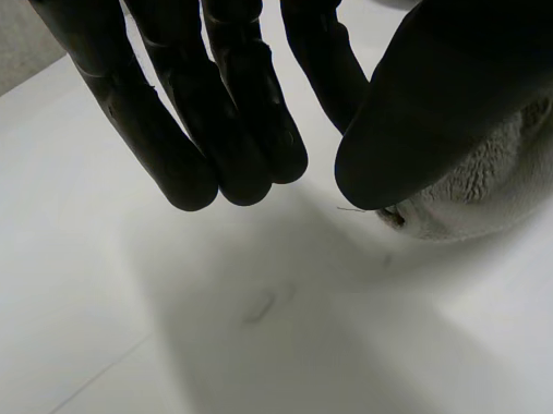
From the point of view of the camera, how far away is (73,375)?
0.604ft

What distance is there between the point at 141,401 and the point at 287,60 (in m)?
0.24

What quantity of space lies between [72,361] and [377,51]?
0.24 meters

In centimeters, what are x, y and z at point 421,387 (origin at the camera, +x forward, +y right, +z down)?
(12.6, 4.4, 5.4)

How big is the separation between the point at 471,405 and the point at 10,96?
62.9 cm

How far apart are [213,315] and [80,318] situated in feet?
0.24

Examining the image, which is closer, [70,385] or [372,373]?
[372,373]

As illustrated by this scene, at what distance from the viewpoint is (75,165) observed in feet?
1.07

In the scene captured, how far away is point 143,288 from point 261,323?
6.9 cm

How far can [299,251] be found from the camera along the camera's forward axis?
0.18m

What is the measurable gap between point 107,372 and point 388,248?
12.5cm

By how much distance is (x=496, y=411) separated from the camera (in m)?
0.11

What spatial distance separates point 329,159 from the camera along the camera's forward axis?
0.21m

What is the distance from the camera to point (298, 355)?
0.15 meters

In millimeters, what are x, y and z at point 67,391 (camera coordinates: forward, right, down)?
(179, -87, 77)

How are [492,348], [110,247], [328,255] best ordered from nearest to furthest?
[492,348], [328,255], [110,247]

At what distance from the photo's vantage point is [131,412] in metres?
0.16

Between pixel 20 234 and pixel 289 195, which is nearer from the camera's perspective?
pixel 289 195

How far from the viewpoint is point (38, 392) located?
18.5cm

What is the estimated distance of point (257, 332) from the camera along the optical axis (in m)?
0.16

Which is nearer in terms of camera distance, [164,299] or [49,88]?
[164,299]

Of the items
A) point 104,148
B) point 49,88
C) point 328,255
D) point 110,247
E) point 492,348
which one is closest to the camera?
point 492,348

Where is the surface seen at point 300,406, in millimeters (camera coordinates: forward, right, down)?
(137, 8, 65)
